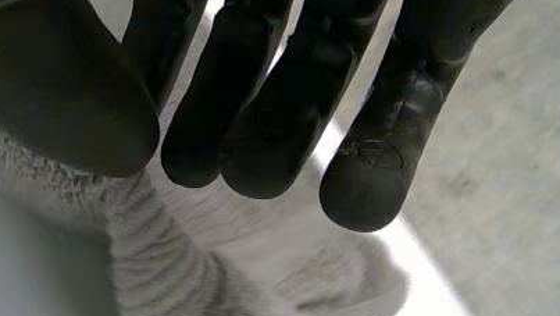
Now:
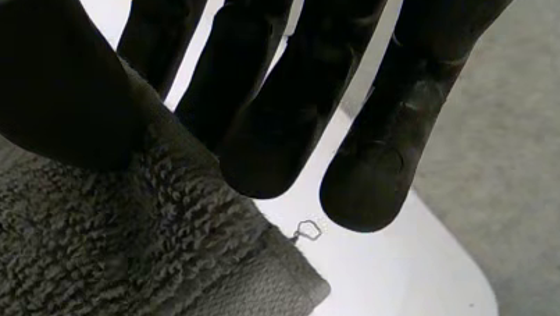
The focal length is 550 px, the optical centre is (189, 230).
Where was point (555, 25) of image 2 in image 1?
out of view
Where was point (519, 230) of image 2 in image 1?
out of view
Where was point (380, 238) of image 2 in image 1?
out of view
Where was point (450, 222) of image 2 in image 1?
out of view
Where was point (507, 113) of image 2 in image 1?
out of view
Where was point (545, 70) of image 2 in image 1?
out of view
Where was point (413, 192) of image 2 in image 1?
out of view
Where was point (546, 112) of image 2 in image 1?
out of view
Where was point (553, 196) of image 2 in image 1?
out of view
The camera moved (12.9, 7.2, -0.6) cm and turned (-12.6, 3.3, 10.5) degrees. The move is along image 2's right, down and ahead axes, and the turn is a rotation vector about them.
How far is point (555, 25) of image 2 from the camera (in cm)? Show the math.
Same point in image 1: out of view, so can't triangulate
Depth ≈ 52.3 cm
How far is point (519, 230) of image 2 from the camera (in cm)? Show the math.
Same point in image 1: out of view, so can't triangulate
Depth ≈ 60.3 cm
